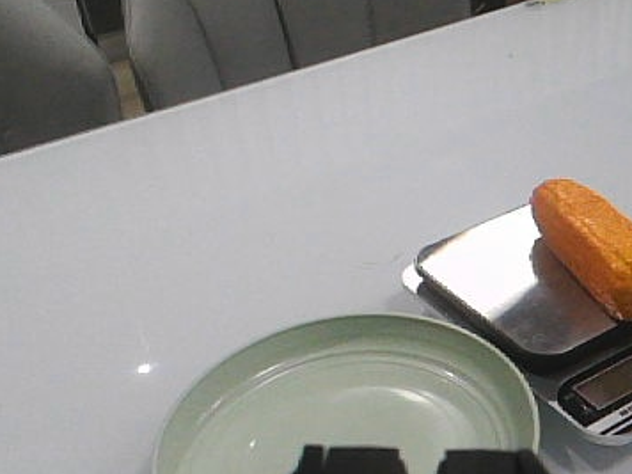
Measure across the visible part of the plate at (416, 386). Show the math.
Physical size ~ 19.5 cm
Edge pixels: (154, 473), (528, 388)
Apparent size = sqrt((528 - 154)**2 + (473 - 388)**2) = 384 px
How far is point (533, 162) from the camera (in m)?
0.737
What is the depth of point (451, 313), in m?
0.528
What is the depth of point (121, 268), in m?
0.650
